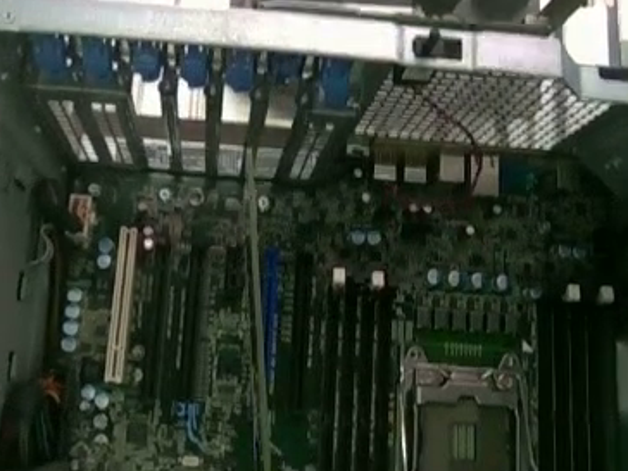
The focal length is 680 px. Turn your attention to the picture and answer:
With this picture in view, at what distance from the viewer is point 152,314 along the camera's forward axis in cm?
37.7

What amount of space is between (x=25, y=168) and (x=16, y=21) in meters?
0.078

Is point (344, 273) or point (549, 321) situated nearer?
point (344, 273)

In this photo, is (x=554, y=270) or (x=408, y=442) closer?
(x=408, y=442)

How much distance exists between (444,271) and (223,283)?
0.428ft

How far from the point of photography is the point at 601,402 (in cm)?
40.6

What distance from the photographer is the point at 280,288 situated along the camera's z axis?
393 mm

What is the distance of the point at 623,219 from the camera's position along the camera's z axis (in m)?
0.419

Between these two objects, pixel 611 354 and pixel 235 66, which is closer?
pixel 235 66

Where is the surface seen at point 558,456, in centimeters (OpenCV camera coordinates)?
(13.6, 12.5, 39.5)

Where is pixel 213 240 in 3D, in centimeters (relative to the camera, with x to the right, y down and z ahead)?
(-5.9, 0.3, 39.4)

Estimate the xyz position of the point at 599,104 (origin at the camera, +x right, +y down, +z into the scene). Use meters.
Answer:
(0.134, -0.062, 0.339)

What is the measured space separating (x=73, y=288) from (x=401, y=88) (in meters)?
0.204

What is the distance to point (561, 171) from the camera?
16.12 inches

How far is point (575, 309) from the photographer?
415 mm

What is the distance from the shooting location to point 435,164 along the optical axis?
1.318 ft

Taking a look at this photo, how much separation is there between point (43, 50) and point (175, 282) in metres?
0.155

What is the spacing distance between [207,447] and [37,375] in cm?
10.0

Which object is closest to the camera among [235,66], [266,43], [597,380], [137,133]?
[266,43]

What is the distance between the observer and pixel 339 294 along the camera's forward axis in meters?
0.395

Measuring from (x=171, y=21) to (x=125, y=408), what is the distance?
0.213 metres

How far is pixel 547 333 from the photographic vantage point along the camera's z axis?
41.1 cm

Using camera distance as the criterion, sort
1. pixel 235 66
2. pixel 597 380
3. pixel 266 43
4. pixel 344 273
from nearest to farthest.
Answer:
pixel 266 43, pixel 235 66, pixel 344 273, pixel 597 380
